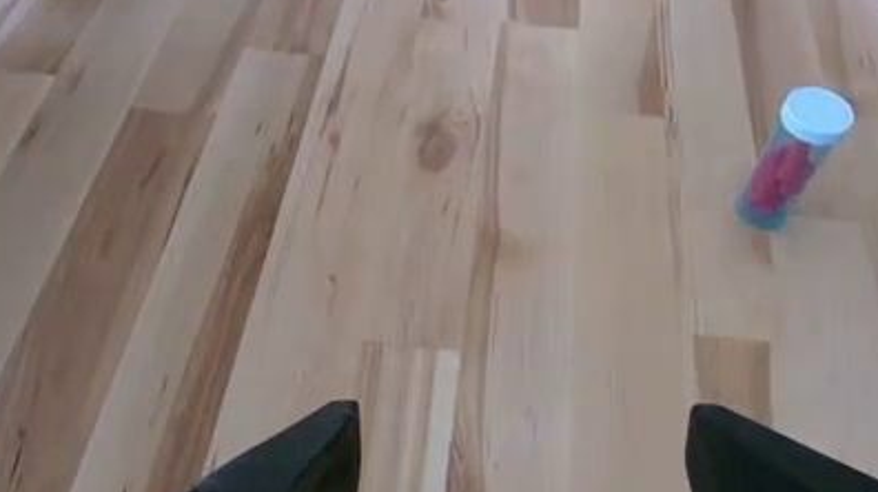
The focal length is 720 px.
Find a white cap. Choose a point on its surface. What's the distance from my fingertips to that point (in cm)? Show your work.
Where the fingertips would meet: pixel (539, 439), depth ≈ 11.0 cm
White cap: pixel (814, 116), depth ≈ 28.0 cm
Ahead = object depth − fingertip depth = 28.0 − 11.0 = 17.0 cm
Right of the fingertips ≈ 12.4 cm
Down from the fingertips ≈ -9.7 cm
Total distance = √(ahead² + right² + down²) = √(17.0² + 12.4² + (-9.7)²) = 23.2 cm
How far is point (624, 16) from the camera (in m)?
0.403
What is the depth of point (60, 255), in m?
0.305
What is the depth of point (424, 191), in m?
0.331
